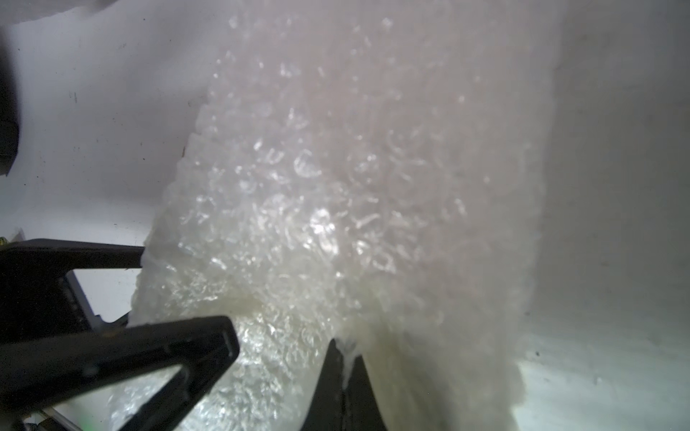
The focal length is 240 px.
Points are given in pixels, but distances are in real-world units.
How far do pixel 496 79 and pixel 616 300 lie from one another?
91 mm

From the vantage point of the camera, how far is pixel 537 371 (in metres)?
0.102

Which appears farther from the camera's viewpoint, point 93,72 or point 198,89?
point 93,72

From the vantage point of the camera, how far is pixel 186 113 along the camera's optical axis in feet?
0.548

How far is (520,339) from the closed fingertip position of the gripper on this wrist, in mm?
76

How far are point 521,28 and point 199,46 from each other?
17.8 centimetres

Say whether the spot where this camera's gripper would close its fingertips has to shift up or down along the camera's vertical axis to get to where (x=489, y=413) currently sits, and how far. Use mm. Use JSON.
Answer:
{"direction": "down", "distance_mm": 36}

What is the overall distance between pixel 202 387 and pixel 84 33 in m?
0.296

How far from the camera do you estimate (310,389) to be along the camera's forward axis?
126mm

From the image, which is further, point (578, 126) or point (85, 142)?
point (85, 142)

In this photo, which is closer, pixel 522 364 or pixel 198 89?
pixel 522 364

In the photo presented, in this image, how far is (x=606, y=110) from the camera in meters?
0.087

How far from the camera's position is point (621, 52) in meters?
0.084

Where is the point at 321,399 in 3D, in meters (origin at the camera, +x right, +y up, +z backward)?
(-0.006, -0.047, -0.066)

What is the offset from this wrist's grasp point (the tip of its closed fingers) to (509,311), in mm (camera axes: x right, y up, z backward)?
(72, 11, -10)

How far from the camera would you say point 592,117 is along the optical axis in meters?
0.088

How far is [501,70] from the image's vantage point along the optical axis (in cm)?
9.7

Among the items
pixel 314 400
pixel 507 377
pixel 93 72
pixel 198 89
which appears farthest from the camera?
pixel 93 72

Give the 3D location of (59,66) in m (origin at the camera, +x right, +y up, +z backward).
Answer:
(-0.271, 0.131, -0.231)

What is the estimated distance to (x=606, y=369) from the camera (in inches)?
3.68

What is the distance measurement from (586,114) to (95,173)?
0.343 metres

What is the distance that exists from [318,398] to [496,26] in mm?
138

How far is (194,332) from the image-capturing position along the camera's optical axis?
76mm

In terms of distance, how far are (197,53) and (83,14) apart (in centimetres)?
15.0

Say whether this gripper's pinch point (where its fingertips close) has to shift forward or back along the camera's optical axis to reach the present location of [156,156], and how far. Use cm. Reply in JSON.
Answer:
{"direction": "forward", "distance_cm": 9.0}

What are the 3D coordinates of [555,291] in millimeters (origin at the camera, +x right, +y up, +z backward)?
(86, -29, -97)

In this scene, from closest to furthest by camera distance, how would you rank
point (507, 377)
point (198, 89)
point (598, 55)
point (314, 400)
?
1. point (314, 400)
2. point (598, 55)
3. point (507, 377)
4. point (198, 89)
